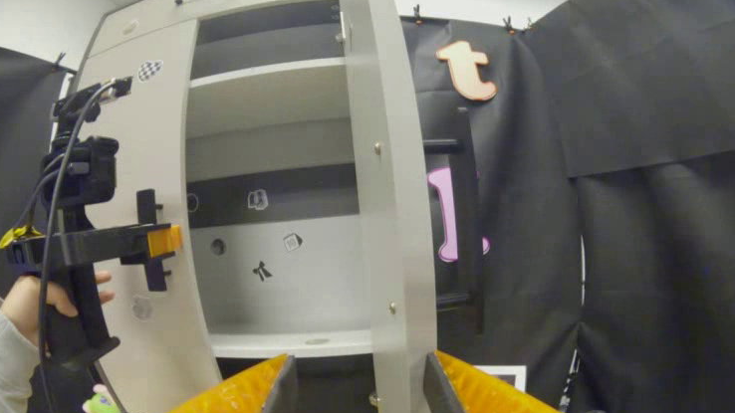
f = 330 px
Is it the case that the spot at x=215, y=407 is closer to the camera than the spot at x=569, y=65? Return JSON.
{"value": true}

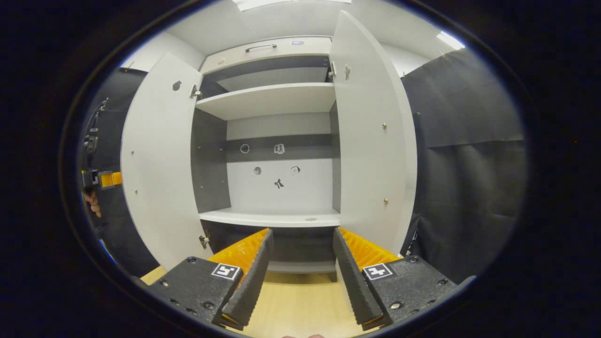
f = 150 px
Is it the case that the spot at x=227, y=135 is closer to the camera than the spot at x=397, y=191? Return JSON.
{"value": false}

